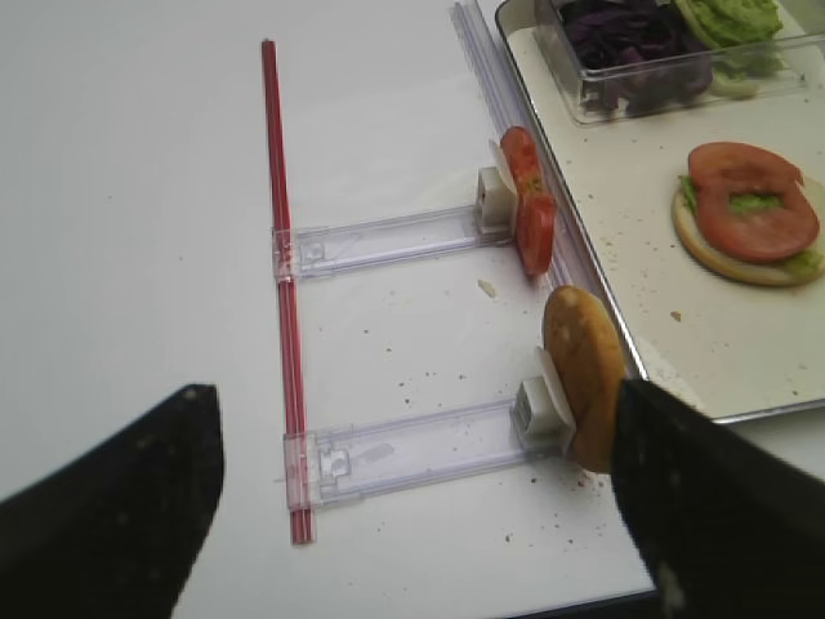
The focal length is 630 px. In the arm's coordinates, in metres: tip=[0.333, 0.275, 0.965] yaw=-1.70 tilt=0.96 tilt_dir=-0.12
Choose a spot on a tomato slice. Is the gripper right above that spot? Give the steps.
Tomato slice: pixel (726, 168)
Where the gripper would land: (421, 588)
Error right in the picture ≈ 0.192 m
Error up in the picture ≈ 0.227 m
Picture right, in the arm's axes = (cos(yaw), sin(yaw)) = (cos(-1.70), sin(-1.70)) = (-0.129, -0.992)
Picture up, in the arm's axes = (-sin(yaw), cos(yaw)) = (0.992, -0.129)
Move = error right × picture right + error up × picture up = 0.192 × (-0.129, -0.992) + 0.227 × (0.992, -0.129) = (0.200, -0.220) m
Goal = tip + move = (0.333, 0.275) + (0.200, -0.220) = (0.533, 0.055) m
Length of the move = √(0.200² + (-0.220)²) = 0.297 m
Lined up (within 0.02 m)? 0.297 ≥ 0.02, so no
